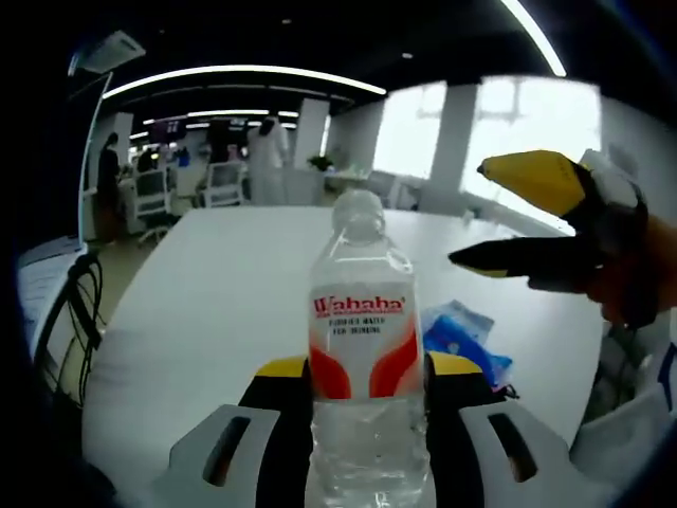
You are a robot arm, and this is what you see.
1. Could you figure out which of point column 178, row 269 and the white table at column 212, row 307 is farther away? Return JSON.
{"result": "point column 178, row 269"}
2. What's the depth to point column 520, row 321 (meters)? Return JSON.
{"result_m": 0.411}
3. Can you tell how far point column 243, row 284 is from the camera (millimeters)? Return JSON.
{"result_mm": 389}
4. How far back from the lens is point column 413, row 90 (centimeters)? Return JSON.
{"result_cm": 319.1}
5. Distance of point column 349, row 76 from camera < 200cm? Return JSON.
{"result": false}
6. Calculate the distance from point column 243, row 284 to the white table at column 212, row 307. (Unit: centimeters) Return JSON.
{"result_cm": 8.8}
